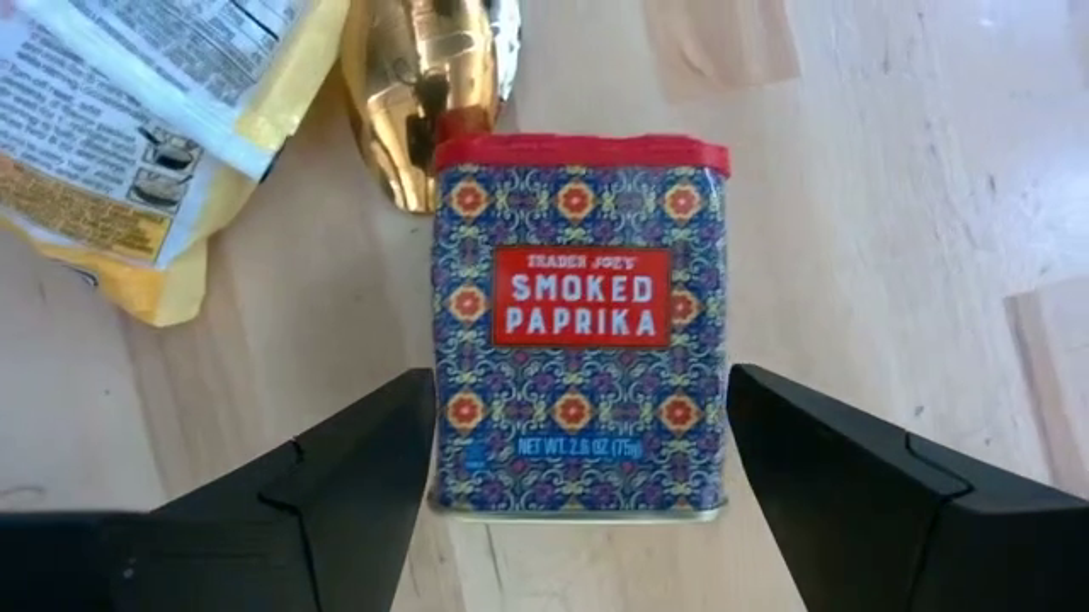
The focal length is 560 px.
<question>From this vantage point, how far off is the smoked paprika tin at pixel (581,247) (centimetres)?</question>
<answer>Depth: 11.2 cm.</answer>
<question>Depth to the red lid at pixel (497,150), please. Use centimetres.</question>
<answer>Around 11.3 cm.</answer>
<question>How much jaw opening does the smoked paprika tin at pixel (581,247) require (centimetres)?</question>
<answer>Just about 5.8 cm.</answer>
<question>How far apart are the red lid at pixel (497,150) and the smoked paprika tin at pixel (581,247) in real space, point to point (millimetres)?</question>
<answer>They're about 26 mm apart.</answer>
